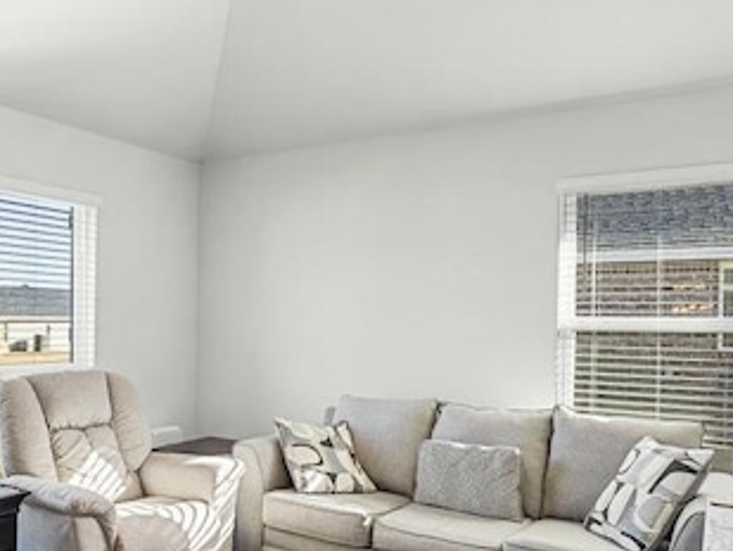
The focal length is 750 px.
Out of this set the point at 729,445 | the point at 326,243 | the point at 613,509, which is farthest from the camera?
the point at 326,243

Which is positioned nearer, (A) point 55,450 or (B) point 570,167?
(A) point 55,450

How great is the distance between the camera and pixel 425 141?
4.56 m

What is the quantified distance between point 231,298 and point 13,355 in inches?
63.3

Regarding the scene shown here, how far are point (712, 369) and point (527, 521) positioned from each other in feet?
3.86

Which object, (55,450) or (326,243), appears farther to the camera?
(326,243)

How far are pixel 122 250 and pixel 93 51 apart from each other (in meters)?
1.30

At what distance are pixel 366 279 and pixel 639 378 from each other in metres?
1.57

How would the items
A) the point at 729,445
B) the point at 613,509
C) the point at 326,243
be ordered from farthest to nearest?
the point at 326,243 → the point at 729,445 → the point at 613,509

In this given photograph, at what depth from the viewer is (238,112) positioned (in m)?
4.69

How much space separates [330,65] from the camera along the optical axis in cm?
417

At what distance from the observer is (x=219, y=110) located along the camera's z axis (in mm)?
4705

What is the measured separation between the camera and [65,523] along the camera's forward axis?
281 cm

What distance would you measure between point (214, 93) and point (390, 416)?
2.20 m

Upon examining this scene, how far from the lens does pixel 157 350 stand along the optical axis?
480cm

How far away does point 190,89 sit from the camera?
4.41 meters

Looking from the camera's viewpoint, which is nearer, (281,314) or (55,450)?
(55,450)

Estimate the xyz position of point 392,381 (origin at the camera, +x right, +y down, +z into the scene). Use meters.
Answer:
(0.13, 0.64, 4.54)

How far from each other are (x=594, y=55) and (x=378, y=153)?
133 centimetres

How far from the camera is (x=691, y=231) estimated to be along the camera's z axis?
13.1 ft

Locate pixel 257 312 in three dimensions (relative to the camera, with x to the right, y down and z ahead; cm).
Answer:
(-75, 25, 500)

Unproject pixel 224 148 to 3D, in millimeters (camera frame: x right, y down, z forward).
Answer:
(-978, -852, 5055)

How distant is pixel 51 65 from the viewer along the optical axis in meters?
3.65
